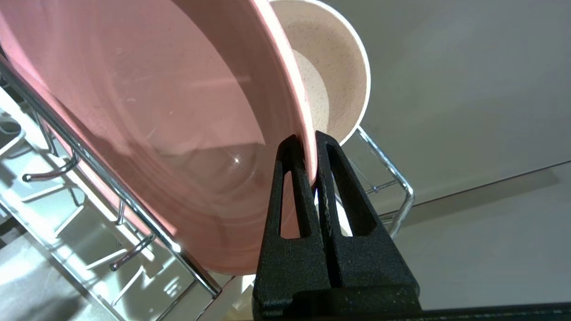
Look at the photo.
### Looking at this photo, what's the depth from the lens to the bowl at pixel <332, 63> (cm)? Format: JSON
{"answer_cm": 24.1}

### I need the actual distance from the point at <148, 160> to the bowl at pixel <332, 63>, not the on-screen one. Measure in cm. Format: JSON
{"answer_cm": 15.4}

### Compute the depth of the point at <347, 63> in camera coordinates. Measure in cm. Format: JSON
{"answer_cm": 22.6}

